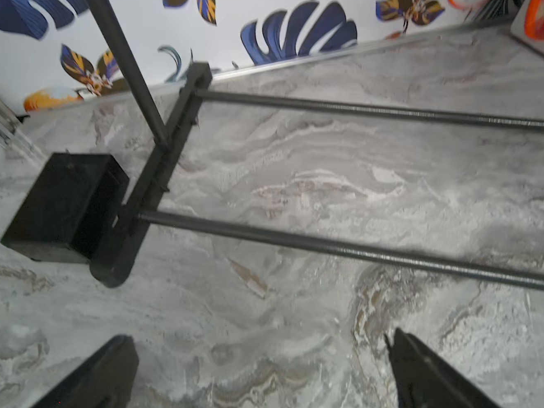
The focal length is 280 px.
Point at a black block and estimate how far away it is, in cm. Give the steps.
Pixel: (63, 217)
Edges: (33, 185), (107, 229)
Apparent span = sqrt((107 - 33)^2 + (229 - 185)^2) = 86 px
Physical span ≈ 8.3 cm
Distance = focal length * physical span / apparent span = 280 * 8.3 / 86 = 27.0 cm
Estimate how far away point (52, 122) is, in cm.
40.3
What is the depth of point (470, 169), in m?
0.313
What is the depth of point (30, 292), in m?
0.268
